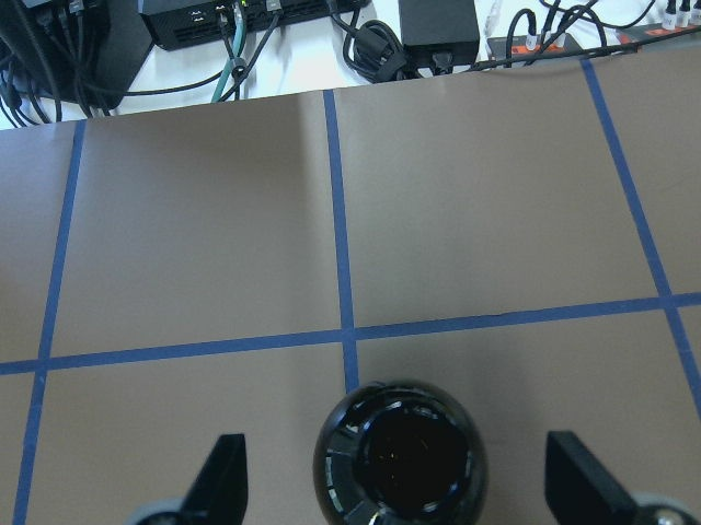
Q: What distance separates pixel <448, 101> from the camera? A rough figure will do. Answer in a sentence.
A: Pixel <448, 101> appears at a camera distance of 18 inches.
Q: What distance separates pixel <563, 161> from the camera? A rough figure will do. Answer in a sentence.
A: Pixel <563, 161> appears at a camera distance of 17 inches.
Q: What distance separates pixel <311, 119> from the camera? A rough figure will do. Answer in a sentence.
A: Pixel <311, 119> appears at a camera distance of 18 inches.
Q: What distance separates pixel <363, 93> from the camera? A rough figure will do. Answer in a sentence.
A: Pixel <363, 93> appears at a camera distance of 19 inches.
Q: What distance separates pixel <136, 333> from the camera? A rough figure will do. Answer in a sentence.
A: Pixel <136, 333> appears at a camera distance of 16 inches.
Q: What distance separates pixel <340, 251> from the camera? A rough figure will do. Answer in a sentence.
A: Pixel <340, 251> appears at a camera distance of 16 inches.
